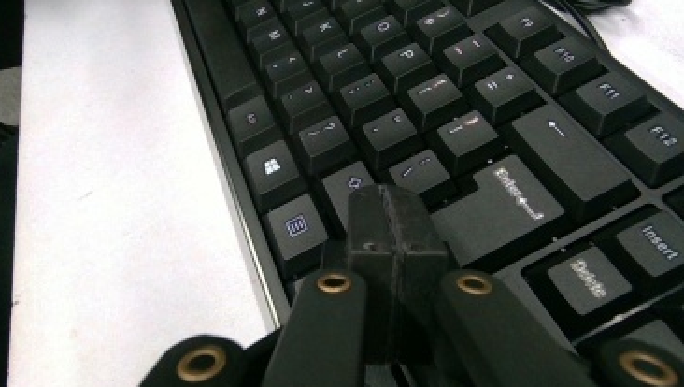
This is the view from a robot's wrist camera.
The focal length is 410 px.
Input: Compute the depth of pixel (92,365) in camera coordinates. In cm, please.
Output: It's 13.0 centimetres away.
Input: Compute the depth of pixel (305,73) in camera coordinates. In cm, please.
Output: It's 14.9 centimetres away.
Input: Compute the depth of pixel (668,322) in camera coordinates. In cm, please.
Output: It's 8.9 centimetres away.
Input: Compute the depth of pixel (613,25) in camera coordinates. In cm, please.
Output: It's 15.7 centimetres away.
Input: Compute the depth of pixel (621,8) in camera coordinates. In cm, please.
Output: It's 16.0 centimetres away.
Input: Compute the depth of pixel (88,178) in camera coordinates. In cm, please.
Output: It's 17.1 centimetres away.
